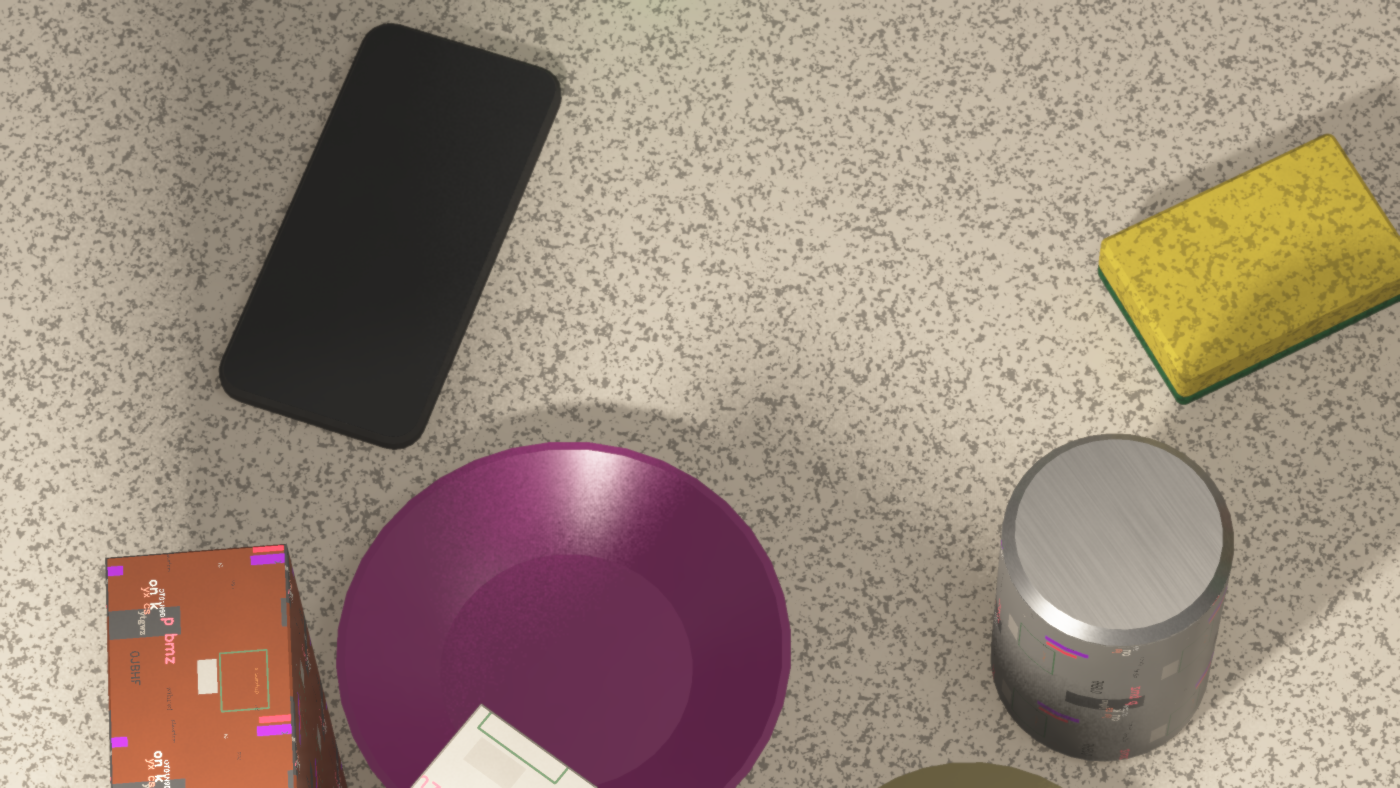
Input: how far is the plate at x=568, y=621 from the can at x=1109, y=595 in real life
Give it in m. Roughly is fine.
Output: 0.2 m
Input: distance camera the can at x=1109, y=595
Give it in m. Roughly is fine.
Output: 1.5 m
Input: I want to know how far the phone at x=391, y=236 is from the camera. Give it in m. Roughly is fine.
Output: 1.7 m
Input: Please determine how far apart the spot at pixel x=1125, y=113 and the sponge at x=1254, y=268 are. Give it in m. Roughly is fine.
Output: 0.1 m
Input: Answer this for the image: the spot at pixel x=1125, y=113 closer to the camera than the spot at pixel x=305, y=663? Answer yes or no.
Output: No
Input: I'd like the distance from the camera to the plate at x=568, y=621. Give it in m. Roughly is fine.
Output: 1.6 m
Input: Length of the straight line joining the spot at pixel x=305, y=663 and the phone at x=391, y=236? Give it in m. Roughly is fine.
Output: 0.3 m
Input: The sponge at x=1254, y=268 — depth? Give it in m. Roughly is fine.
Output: 1.6 m
